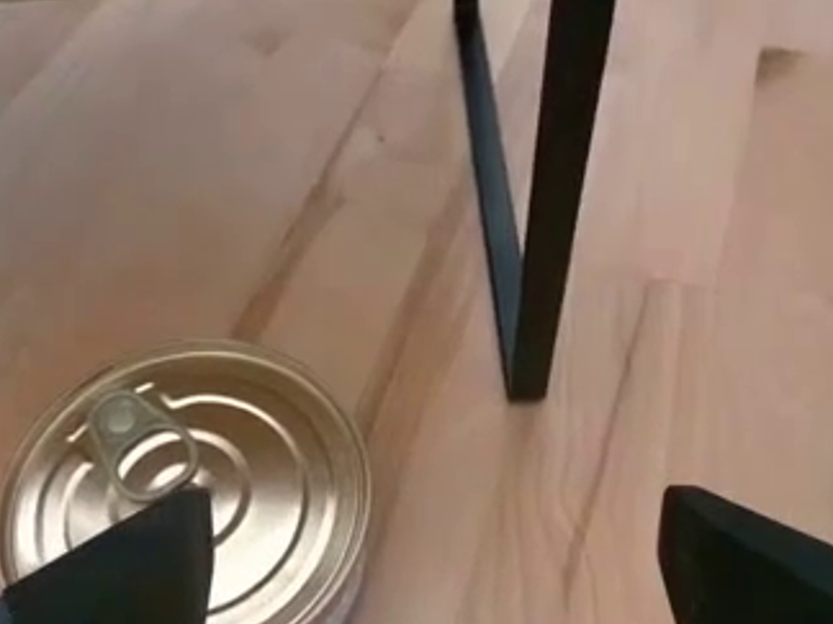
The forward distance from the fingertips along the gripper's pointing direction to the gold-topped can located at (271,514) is 7.6 centimetres.
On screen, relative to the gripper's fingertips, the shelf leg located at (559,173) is higher.
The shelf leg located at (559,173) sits 9.9 centimetres from the gripper's fingertips.
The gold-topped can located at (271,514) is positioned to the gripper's left.
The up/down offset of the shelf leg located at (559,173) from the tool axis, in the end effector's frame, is 3.8 centimetres up.
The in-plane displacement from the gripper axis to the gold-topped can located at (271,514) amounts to 2.9 centimetres left and 3.9 centimetres down.
